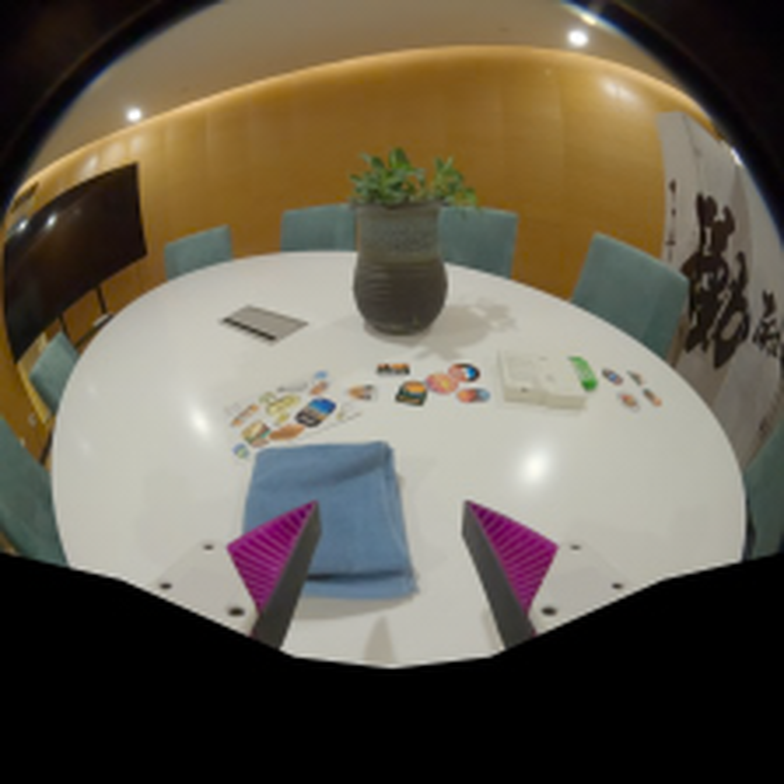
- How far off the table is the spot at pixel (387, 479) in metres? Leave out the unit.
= 0.018
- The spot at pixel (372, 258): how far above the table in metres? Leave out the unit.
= 0.173
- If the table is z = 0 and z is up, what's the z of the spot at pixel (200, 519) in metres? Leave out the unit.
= 0.000
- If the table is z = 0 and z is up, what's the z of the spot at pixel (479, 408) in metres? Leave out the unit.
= 0.000
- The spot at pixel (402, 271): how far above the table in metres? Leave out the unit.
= 0.151
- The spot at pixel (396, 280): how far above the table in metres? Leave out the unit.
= 0.135
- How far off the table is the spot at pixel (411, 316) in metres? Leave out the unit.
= 0.058
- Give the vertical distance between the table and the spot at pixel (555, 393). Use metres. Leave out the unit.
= 0.026
